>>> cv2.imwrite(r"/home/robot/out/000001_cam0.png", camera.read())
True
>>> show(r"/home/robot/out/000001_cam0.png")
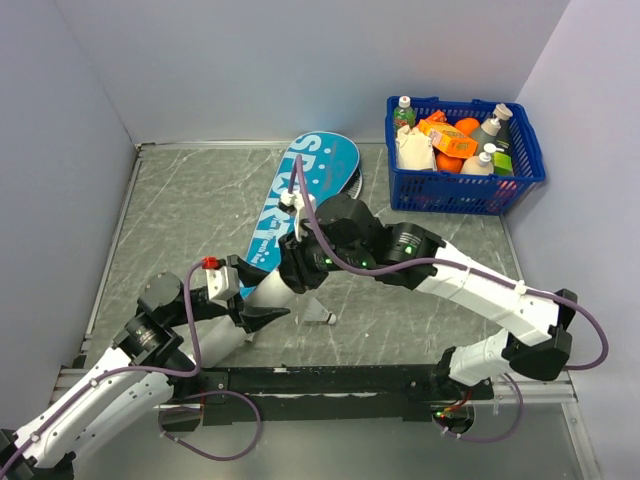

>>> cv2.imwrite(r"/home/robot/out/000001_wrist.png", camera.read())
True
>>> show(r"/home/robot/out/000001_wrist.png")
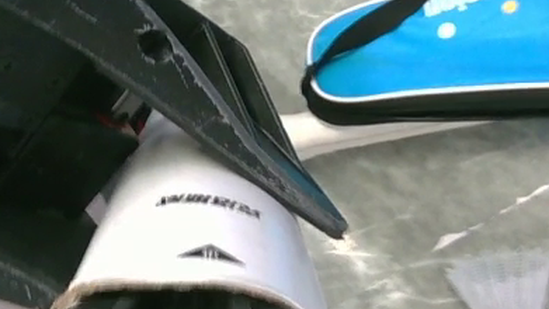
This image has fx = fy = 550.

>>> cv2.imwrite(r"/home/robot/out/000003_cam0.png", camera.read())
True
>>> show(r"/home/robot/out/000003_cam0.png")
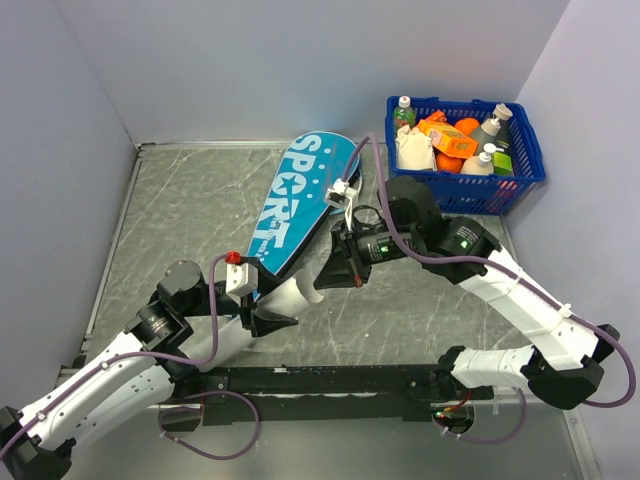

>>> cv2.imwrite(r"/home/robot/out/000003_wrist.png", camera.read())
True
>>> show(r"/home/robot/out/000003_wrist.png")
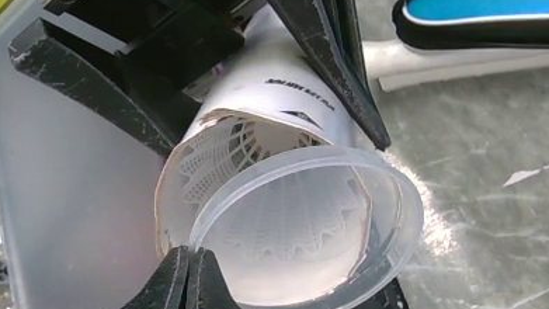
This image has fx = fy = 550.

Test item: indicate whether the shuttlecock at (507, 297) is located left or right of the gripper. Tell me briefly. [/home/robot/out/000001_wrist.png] My answer: right.
